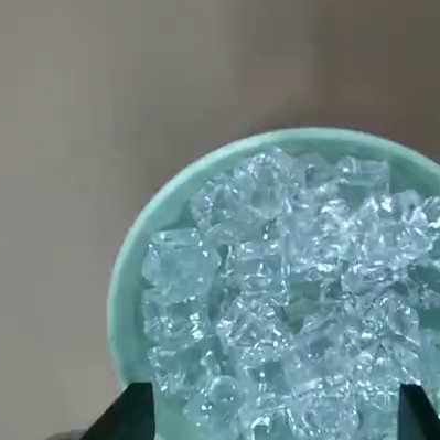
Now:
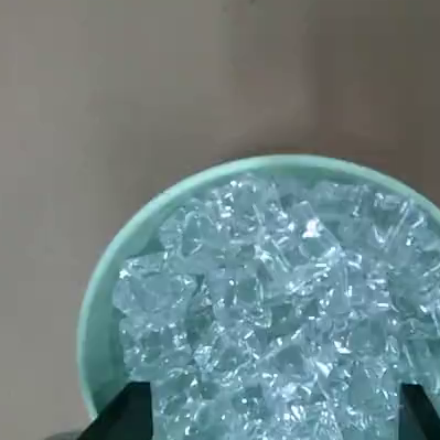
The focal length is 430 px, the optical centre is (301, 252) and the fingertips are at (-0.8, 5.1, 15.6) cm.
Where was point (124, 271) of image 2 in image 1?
[152, 244]
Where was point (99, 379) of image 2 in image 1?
[128, 350]
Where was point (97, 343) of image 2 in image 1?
[128, 314]
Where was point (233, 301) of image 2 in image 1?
[256, 275]
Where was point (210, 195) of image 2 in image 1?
[235, 167]
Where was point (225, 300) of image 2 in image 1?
[248, 275]
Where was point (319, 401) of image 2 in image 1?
[337, 376]
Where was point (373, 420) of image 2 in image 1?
[393, 395]
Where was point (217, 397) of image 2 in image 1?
[237, 370]
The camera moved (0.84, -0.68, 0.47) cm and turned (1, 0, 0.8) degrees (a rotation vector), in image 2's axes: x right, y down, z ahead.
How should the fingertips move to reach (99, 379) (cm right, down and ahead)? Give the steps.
Same point in image 1: (128, 350)
Lens distortion: small
With the camera's turn undone = (128, 350) rotated by (-1, 0, -0.8) degrees = (129, 360)
Shift in x = 129 - 99 = 30 px
Pixels from centre = 129 - 301 = -172 px
Depth = (focal length * move right - pixels from centre * move ahead) / shift = (430 * 0.84 - (-172) * 0.47) / 30 = (361.2 - (-80.84)) / 30 = 442.04 / 30 = 14.7 cm
Right of the camera = (x - centre x) * depth / focal length = (99 - 301) * 14.7 / 430 = -6.9 cm
Down from the camera = (y - centre y) * depth / focal length = (379 - 252) * 14.7 / 430 = 4.3 cm
From the fingertips = (right, down, depth) - fingertips = (-6.9, 4.3, 14.7) - (-0.8, 5.1, 15.6) = (-6.1, -0.8, -0.9) cm
Would closing now pinch that exact spot? no
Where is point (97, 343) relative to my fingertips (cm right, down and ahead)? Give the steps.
Same point in image 1: (128, 314)
Lens distortion: small
With the camera's turn undone = (128, 314) rotated by (-1, 0, -0.8) degrees = (128, 324)
Shift in x = 128 - 97 = 31 px
Pixels from centre = 128 - 301 = -173 px
Depth = (focal length * move right - pixels from centre * move ahead) / shift = (430 * 0.84 - (-173) * 0.47) / 31 = (361.2 - (-81.31)) / 31 = 442.51 / 31 = 14.3 cm
Right of the camera = (x - centre x) * depth / focal length = (97 - 301) * 14.3 / 430 = -6.8 cm
Down from the camera = (y - centre y) * depth / focal length = (343 - 252) * 14.3 / 430 = 3.0 cm
From the fingertips = (right, down, depth) - fingertips = (-6.8, 3.0, 14.3) - (-0.8, 5.1, 15.6) = (-6.0, -2.1, -1.3) cm
Would closing now pinch that exact spot? no
